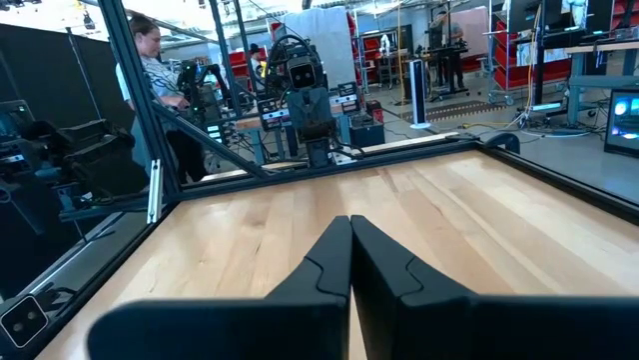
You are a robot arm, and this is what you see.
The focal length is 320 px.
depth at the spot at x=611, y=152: 281.1 cm
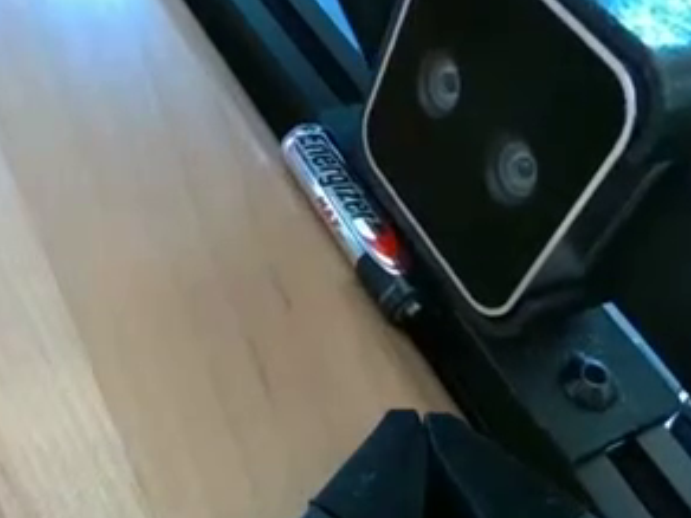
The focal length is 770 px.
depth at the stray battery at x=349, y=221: 12.7 cm
